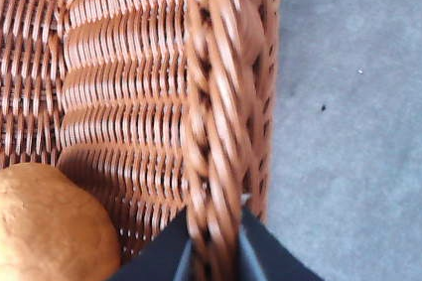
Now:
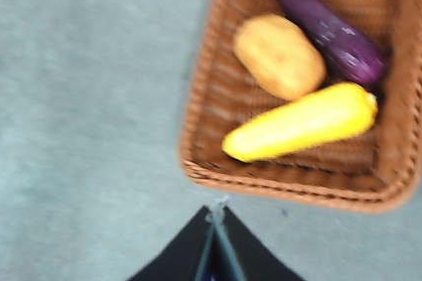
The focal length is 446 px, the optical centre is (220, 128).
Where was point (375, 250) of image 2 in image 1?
out of view
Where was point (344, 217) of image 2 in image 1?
out of view
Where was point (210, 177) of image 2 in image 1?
out of view
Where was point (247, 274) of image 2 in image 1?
on the gripper
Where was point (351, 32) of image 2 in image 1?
out of view
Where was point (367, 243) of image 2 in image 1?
out of view
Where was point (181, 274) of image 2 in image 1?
on the gripper
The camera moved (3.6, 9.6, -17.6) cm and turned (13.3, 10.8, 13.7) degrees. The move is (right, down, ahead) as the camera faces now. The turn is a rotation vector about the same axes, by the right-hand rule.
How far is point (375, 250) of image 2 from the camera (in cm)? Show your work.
Same point in image 1: out of view, so can't triangulate
Depth by eye ≈ 37.1 cm
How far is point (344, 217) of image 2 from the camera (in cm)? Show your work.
Same point in image 1: out of view, so can't triangulate
Depth by eye ≈ 38.6 cm
